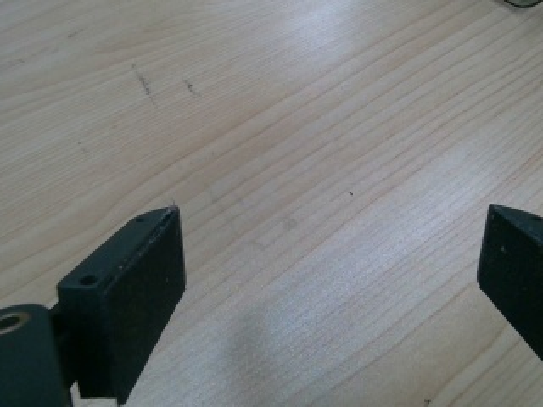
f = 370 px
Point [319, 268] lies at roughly 0.145 m from the camera.
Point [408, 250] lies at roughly 0.144 m from the camera.
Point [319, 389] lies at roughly 0.125 m from the camera.
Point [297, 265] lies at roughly 0.147 m from the camera.
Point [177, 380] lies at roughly 0.133 m from the camera.
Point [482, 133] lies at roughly 0.165 m from the camera.
